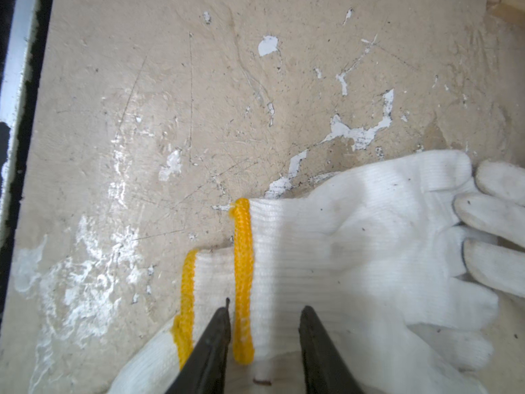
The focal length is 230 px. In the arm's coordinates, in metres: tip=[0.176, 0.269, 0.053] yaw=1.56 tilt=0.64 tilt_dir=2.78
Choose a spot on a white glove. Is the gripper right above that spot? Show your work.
White glove: pixel (353, 250)
Going straight down, the gripper lands at: (259, 311)
Gap right in the picture ≈ 0.056 m
Gap up in the picture ≈ 0.024 m
Picture right, in the arm's axes = (cos(yaw), sin(yaw)) = (cos(1.56), sin(1.56)) = (0.011, 1.000)
Picture up, in the arm's axes = (-sin(yaw), cos(yaw)) = (-1.000, 0.011)
Move = gap right · picture right + gap up · picture up = 0.056 · (0.011, 1.000) + 0.024 · (-1.000, 0.011) = (-0.023, 0.056) m
Goal = tip + move = (0.176, 0.269) + (-0.023, 0.056) = (0.153, 0.325) m
Distance to move = √((-0.023)² + 0.056²) = 0.061 m
Lined up (within 0.02 m)? 0.061 ≥ 0.02, so no
